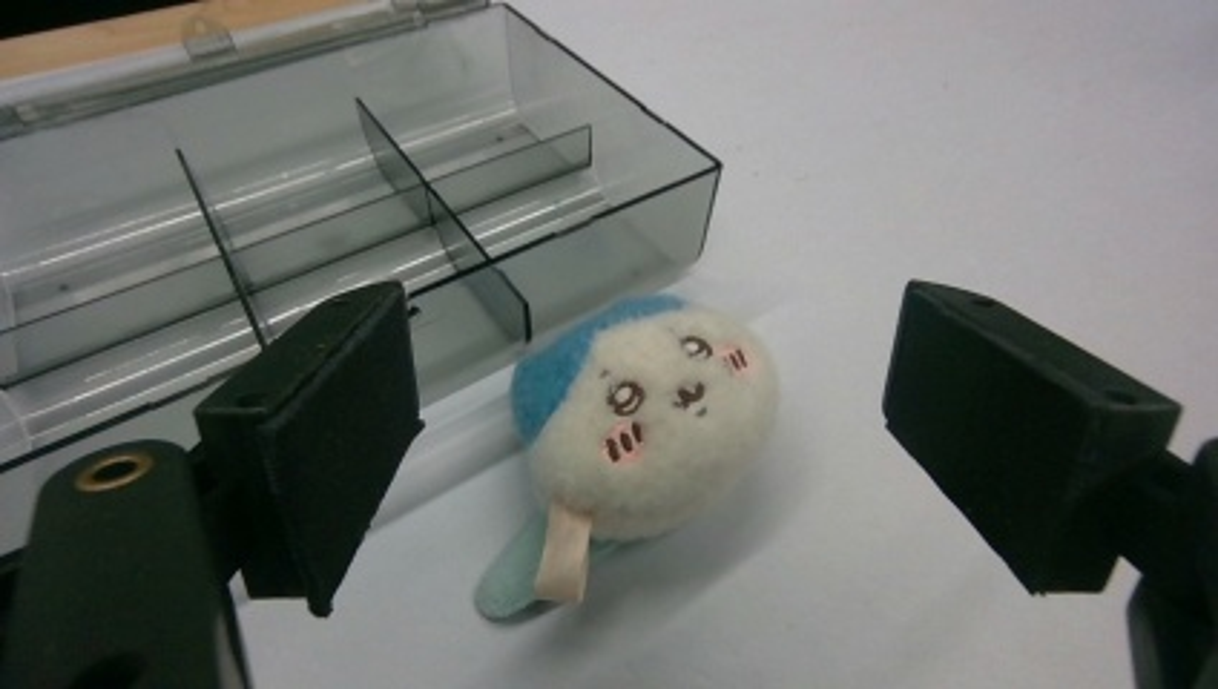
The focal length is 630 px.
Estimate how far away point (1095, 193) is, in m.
0.24
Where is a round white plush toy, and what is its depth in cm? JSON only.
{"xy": [644, 397], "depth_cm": 13.3}
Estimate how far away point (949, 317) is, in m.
0.09
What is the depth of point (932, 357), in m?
0.09
